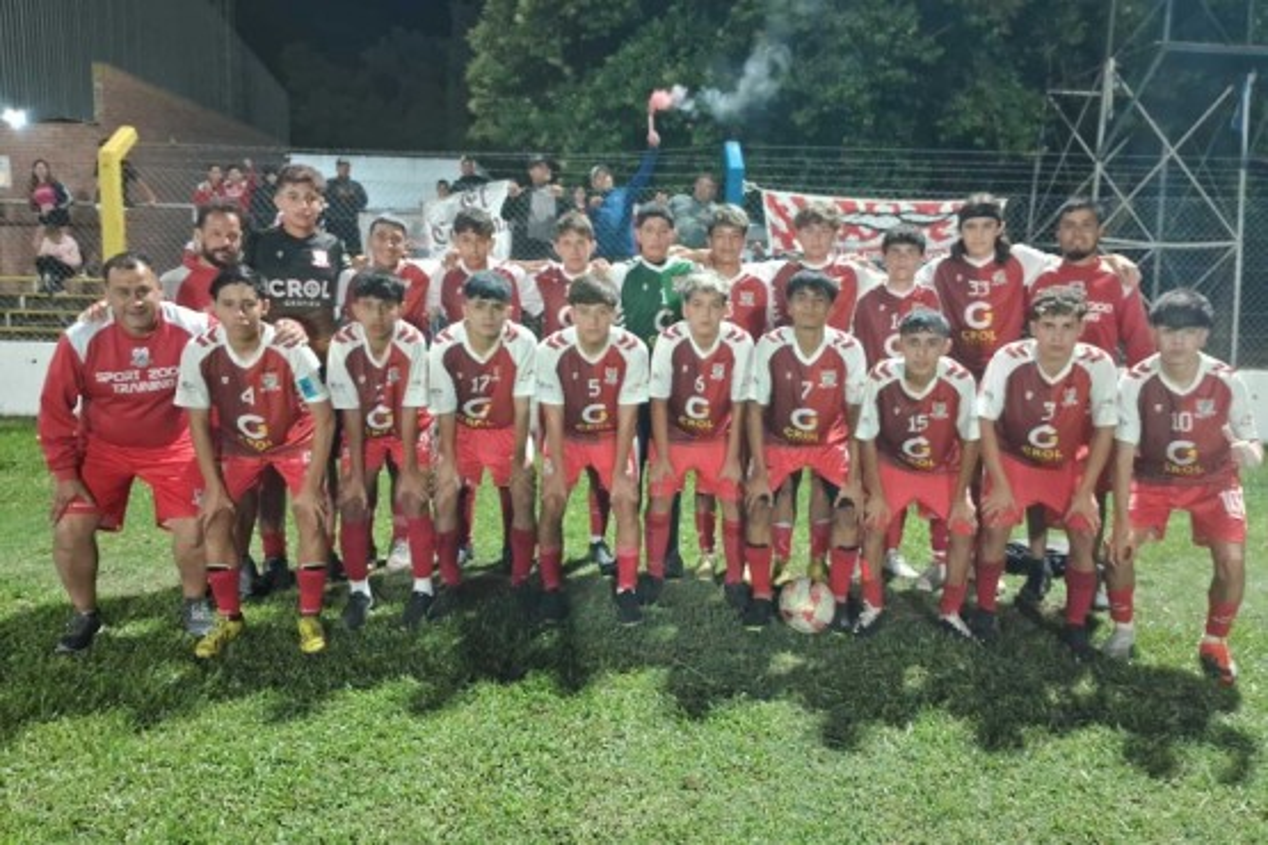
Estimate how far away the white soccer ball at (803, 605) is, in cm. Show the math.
Edges: (778, 605), (835, 605)
Actual size: about 27.2 cm
Size in the image = 835 - 778 = 57 px
Focal length: about 980 px
Distance from the camera = focal length * actual size / size in the image = 980 * 27.2 / 57 = 467.6 cm
